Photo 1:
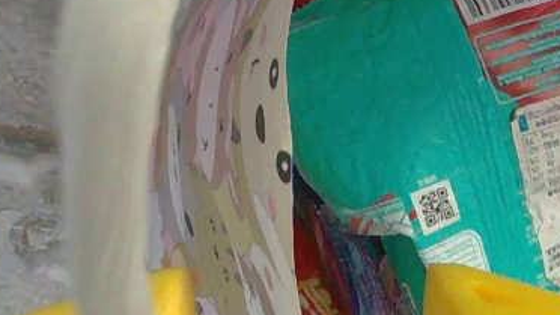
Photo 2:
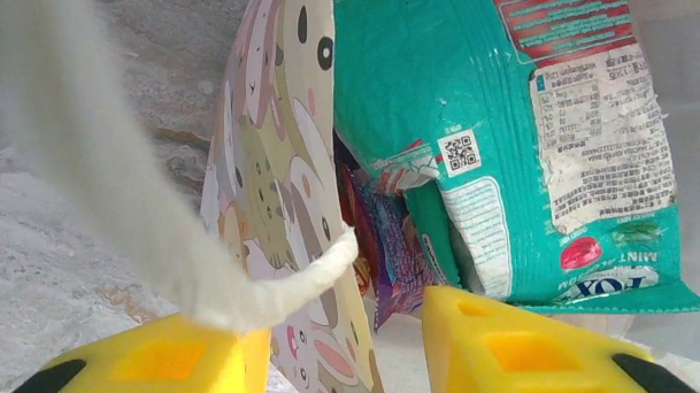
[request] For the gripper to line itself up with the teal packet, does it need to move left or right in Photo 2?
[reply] right
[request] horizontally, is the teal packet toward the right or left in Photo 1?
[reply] right
